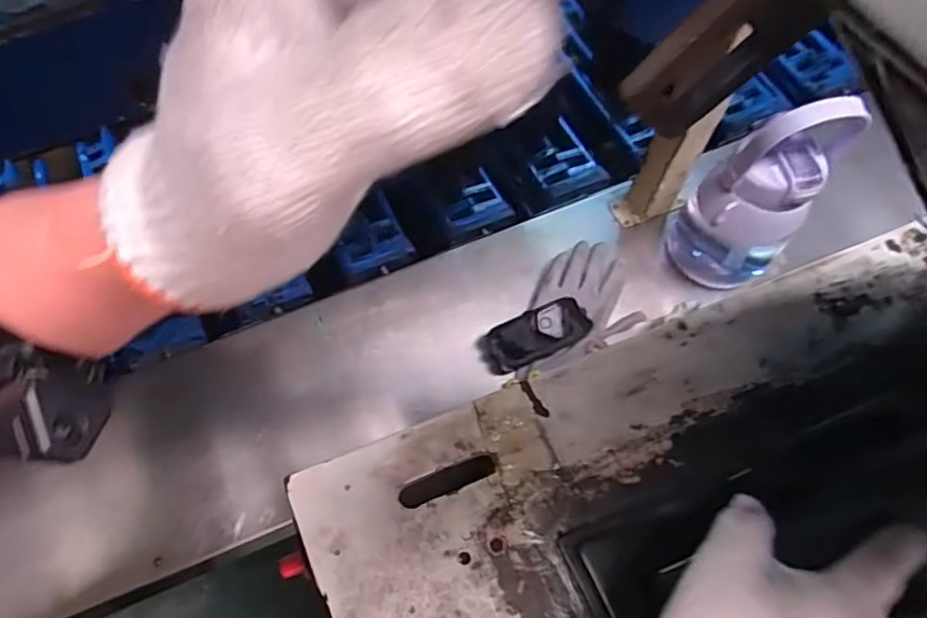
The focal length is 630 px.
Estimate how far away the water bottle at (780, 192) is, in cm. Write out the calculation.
Edges: (851, 95), (690, 281)
True span ≈ 24.8 cm
Span in the image = √((851 − 690)² + (281 − 95)²) = 246 px
Distance from the camera = focal length × true span ÷ span in the image = 630 × 24.8 ÷ 246 = 63.5 cm
